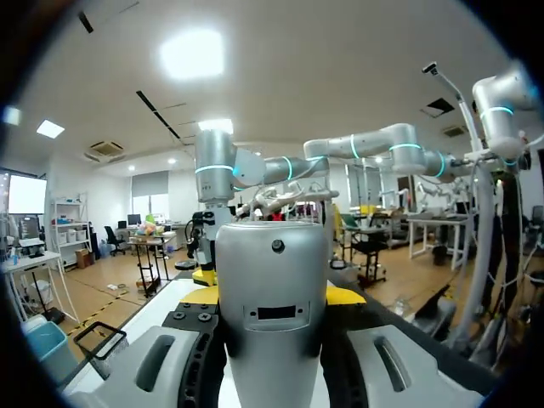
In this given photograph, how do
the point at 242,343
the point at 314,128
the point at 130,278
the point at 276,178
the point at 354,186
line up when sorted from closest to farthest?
the point at 242,343 → the point at 276,178 → the point at 130,278 → the point at 314,128 → the point at 354,186

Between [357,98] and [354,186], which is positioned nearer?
[357,98]

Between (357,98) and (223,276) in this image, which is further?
(357,98)

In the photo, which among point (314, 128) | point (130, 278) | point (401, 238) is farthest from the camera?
point (401, 238)

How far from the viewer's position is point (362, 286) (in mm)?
1955

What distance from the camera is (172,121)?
7.902ft

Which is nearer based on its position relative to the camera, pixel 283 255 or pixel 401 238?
pixel 283 255

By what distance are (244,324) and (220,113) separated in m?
3.095

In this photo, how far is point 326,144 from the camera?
0.712 metres

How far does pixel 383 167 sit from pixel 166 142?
578.1 cm

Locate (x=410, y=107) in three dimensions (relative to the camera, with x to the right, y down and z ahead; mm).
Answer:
(2303, -1770, 2065)

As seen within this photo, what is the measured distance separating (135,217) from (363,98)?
617.9 centimetres

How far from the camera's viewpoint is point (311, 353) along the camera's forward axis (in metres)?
0.067

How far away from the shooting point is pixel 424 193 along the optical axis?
8.622ft

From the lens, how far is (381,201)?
4583 mm

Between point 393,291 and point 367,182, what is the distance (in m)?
3.544

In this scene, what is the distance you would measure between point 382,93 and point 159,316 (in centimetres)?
314.4

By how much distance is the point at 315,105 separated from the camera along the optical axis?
248.5cm

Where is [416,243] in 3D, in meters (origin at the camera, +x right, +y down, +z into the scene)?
(3.366, 0.800, 3.322)

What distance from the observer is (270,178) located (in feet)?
2.107

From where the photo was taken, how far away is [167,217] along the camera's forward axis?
172.65 inches

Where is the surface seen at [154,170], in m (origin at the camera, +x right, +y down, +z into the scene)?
(-3.592, -1.177, 4.336)

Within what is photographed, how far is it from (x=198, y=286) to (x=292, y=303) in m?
0.626
